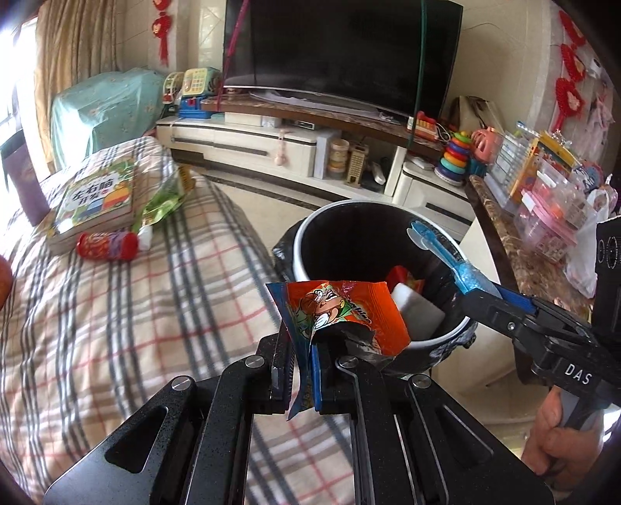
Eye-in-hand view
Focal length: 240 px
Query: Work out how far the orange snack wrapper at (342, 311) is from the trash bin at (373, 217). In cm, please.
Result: 23.9 cm
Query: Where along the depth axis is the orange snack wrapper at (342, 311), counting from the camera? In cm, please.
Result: 9.6 cm
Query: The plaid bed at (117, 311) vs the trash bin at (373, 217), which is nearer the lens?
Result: the plaid bed
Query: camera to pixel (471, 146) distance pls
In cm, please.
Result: 74.6 cm
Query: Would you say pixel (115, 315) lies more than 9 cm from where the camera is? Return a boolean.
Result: true
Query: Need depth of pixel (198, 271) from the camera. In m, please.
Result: 0.223 m
